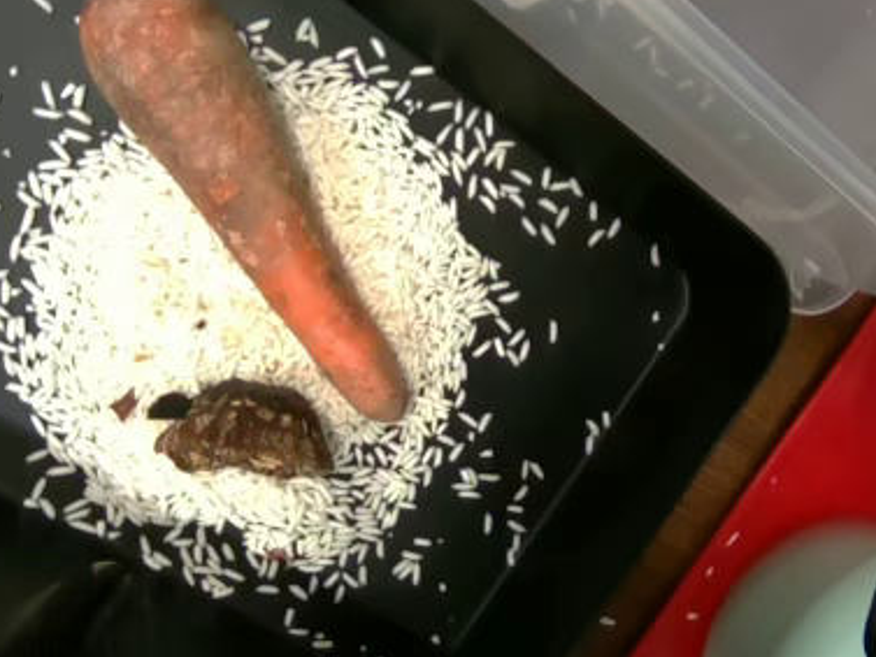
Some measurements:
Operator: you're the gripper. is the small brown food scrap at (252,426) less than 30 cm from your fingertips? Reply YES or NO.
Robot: YES
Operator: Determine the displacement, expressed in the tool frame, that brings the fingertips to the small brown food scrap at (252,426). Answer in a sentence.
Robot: The TCP reaches the small brown food scrap at (252,426) after a tool-frame translation of 6.6 cm left, 3.5 cm down and 9.6 cm forward.
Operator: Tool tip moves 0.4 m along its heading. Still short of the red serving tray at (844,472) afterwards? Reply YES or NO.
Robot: NO
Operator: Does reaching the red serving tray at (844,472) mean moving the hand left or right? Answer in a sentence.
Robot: The side of the gripper that the red serving tray at (844,472) is on is the right.
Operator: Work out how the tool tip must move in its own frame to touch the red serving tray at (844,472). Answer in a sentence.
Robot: The TCP reaches the red serving tray at (844,472) after a tool-frame translation of 12.1 cm right, 9.0 cm down and 15.0 cm forward.
